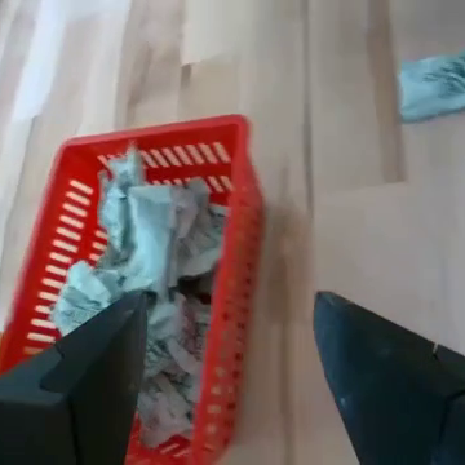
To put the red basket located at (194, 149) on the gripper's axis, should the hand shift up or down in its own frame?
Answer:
Up.
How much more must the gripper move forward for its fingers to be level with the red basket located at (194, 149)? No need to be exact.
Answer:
Around 11 centimetres.
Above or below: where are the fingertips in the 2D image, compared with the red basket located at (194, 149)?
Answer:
Below.
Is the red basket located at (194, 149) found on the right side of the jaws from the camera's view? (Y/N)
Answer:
N.
